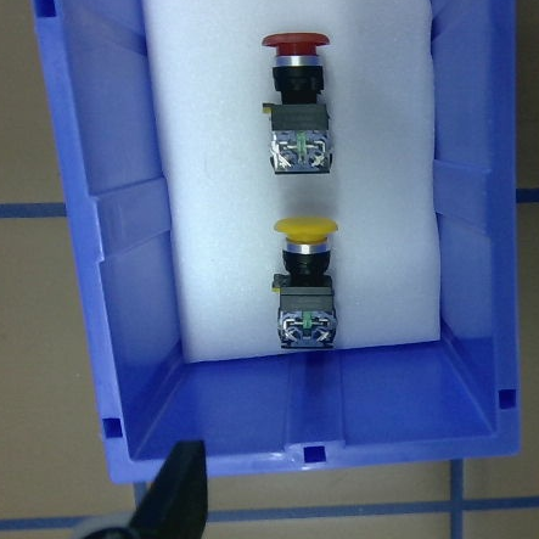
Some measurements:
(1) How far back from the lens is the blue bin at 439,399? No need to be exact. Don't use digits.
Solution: Thirty-one centimetres
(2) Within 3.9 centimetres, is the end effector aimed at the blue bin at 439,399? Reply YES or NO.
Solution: NO
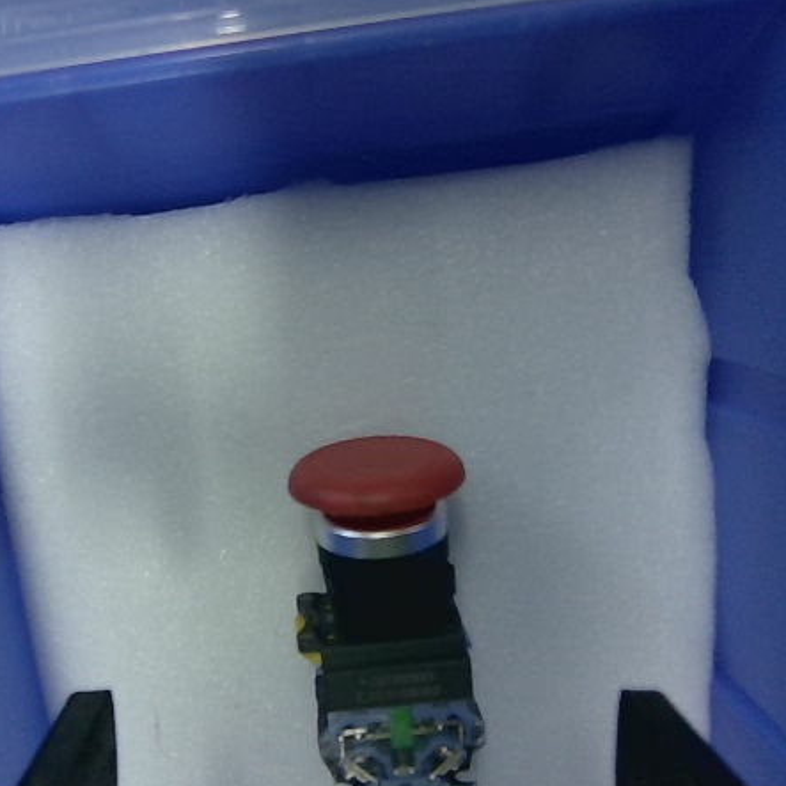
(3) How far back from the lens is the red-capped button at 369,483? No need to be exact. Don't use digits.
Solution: Seventeen centimetres
